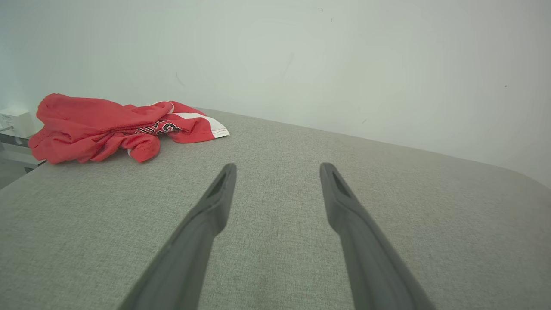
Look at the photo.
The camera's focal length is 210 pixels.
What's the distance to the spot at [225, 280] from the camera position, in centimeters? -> About 18.1 centimeters from the camera.
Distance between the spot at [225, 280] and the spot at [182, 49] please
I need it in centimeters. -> Straight line: 63.0 centimeters.
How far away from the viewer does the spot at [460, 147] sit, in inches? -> About 26.4 inches from the camera.
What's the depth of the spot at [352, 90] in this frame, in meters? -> About 0.611 meters from the camera.
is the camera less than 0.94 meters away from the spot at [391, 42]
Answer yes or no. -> yes
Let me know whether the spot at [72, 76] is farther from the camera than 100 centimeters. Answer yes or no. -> no
